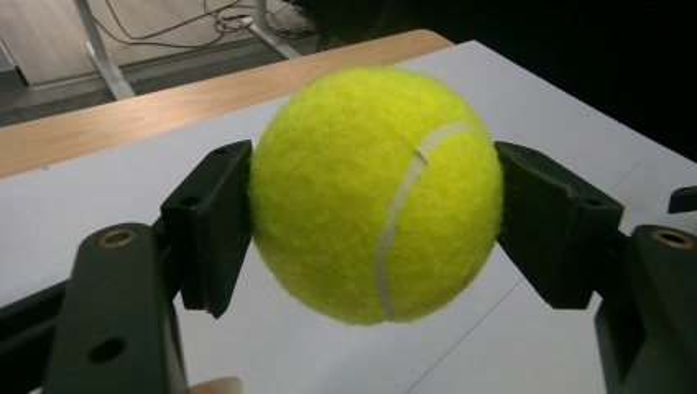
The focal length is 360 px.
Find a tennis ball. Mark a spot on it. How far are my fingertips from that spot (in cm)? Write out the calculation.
Where the fingertips would meet: at (364, 181), depth ≈ 10.8 cm
Tennis ball: at (375, 184), depth ≈ 6.3 cm
Ahead = object depth − fingertip depth = 6.3 − 10.8 = -4.5 cm
Right of the fingertips ≈ 0.0 cm
Down from the fingertips ≈ 0.2 cm
Distance = √(ahead² + right² + down²) = √((-4.5)² + 0.0² + 0.2²) = 4.5 cm
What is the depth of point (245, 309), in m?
0.23
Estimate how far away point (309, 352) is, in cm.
22.1
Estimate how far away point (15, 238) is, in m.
0.25
